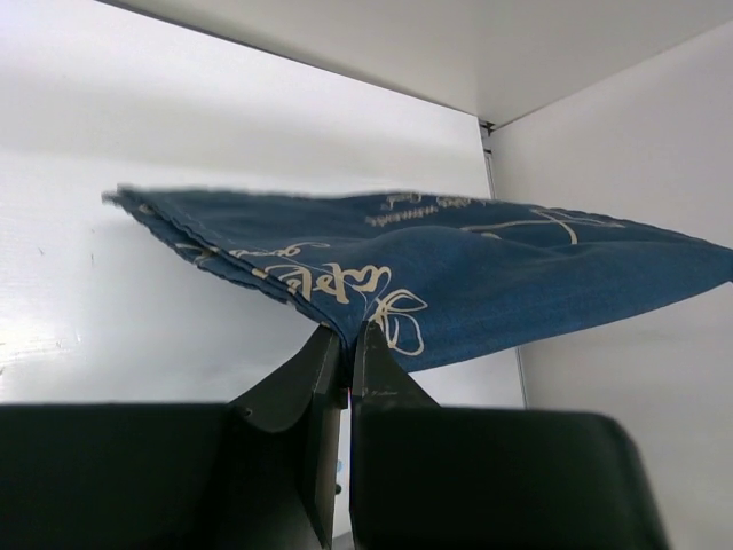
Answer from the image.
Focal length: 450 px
closest to cam between pixel [131, 285] and pixel [496, 96]? -> pixel [131, 285]
What's the straight distance from pixel [403, 337] over to pixel [220, 39]? [inches] A rough figure will do. Number only. -> 24
Estimate depth: pixel [298, 402]. [inches] A rough figure will do. Number only. -> 3
Say whether pixel [403, 337] sits closer to the lens than pixel [575, 370] does. -> Yes
